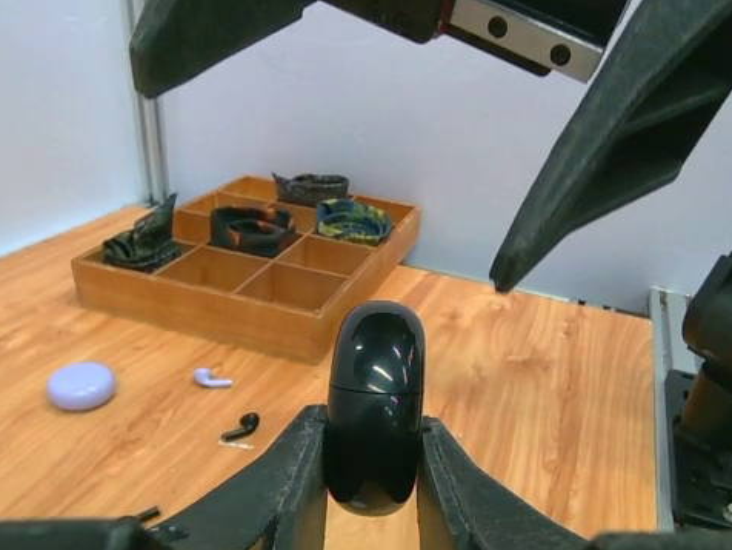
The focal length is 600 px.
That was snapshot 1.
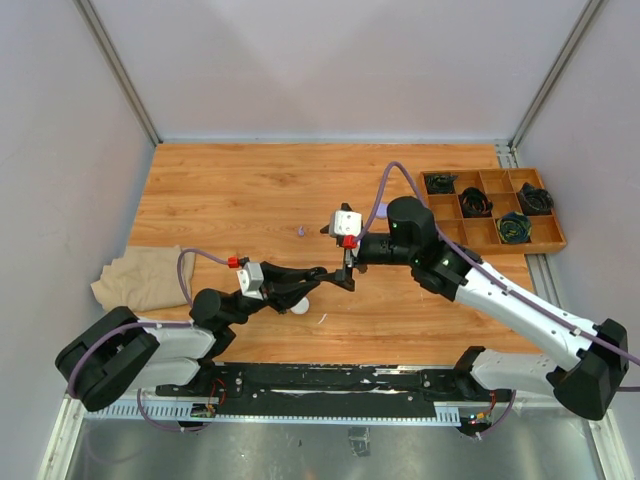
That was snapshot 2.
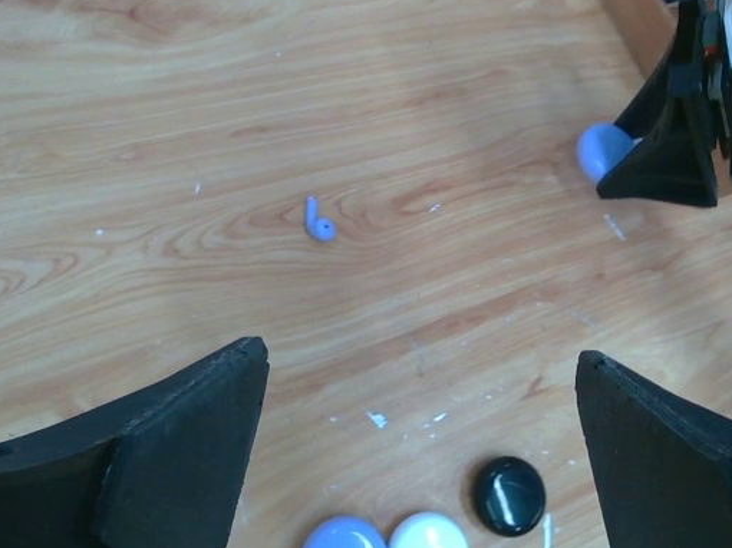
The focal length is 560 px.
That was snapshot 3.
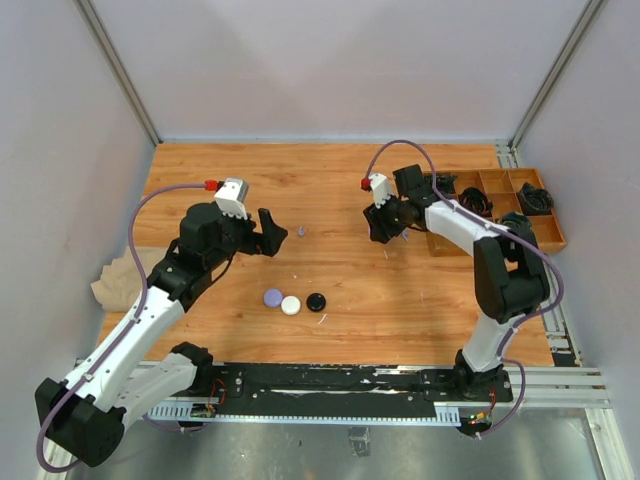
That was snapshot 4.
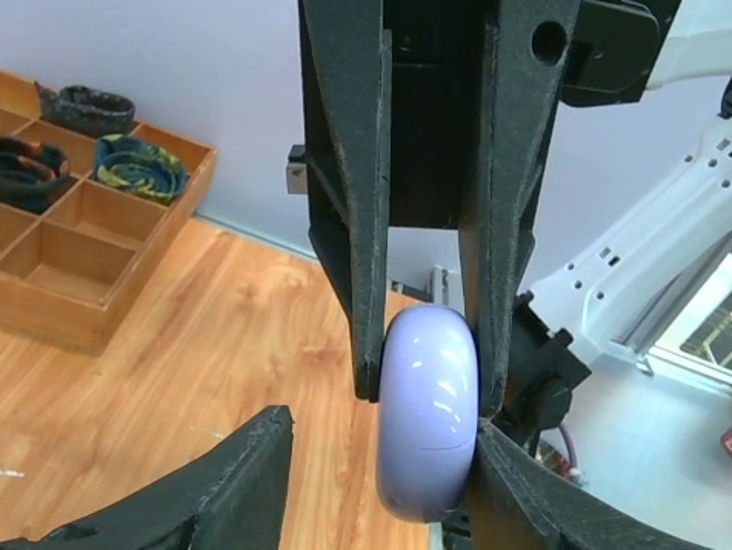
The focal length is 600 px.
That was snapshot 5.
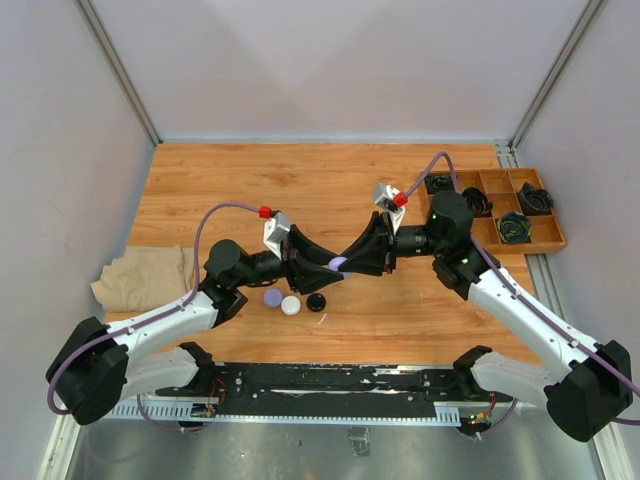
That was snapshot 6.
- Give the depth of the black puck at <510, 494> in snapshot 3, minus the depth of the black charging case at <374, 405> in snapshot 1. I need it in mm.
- 229mm
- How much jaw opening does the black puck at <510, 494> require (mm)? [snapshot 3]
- 48mm
